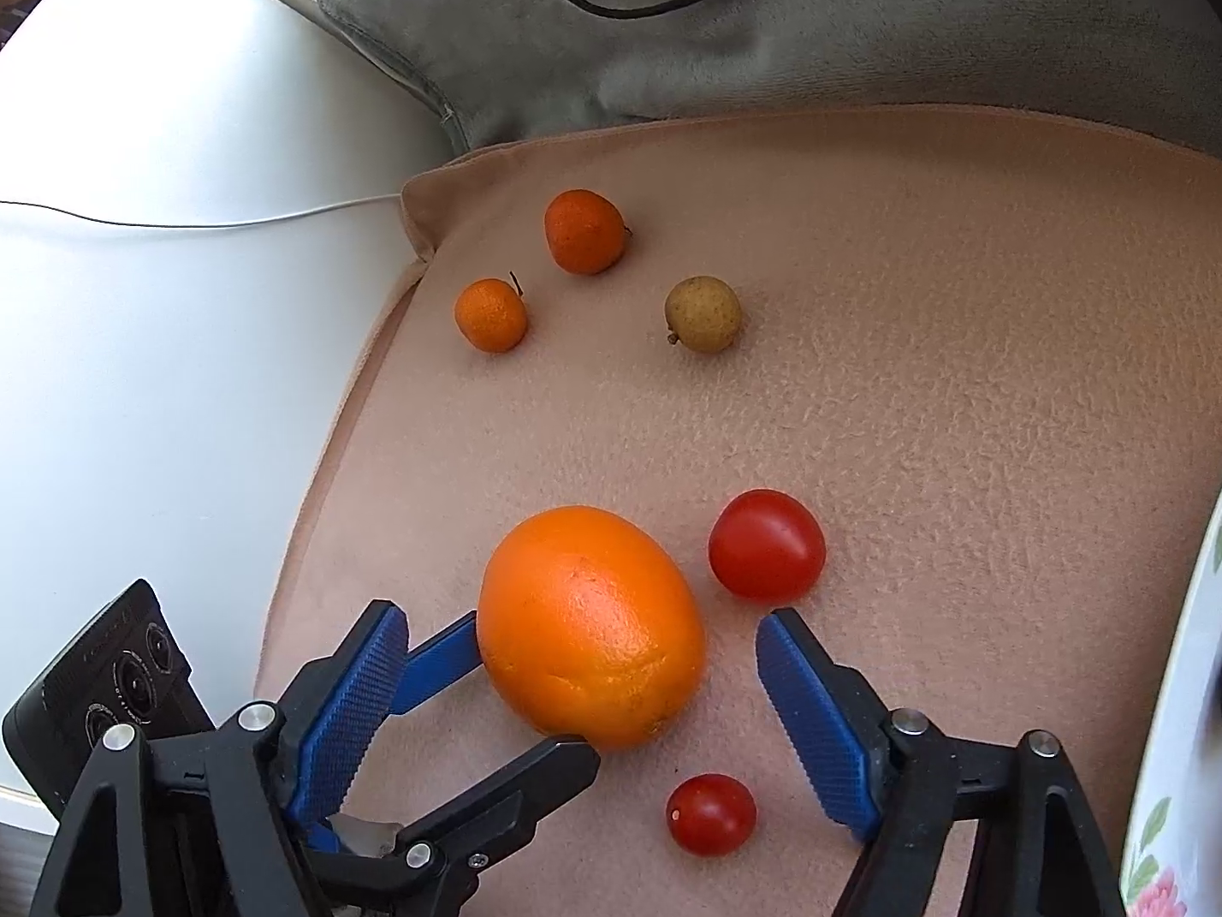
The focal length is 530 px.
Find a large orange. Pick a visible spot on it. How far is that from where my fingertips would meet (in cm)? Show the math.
Where the fingertips would meet: at (581, 616), depth: about 12.9 cm
Large orange: at (590, 624), depth: about 12.4 cm
Ahead = object depth - fingertip depth = 12.4 - 12.9 = -0.5 cm
Right of the fingertips: about 0.2 cm
Down from the fingertips: about 0.1 cm
Total distance = sqrt(ahead^2 + right^2 + down^2) = sqrt((-0.5)^2 + 0.2^2 + 0.1^2) = 0.5 cm
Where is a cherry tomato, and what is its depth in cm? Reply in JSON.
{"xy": [766, 550], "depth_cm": 13.0}
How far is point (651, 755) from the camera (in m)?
0.15
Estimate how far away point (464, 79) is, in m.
0.26
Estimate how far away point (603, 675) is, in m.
0.12
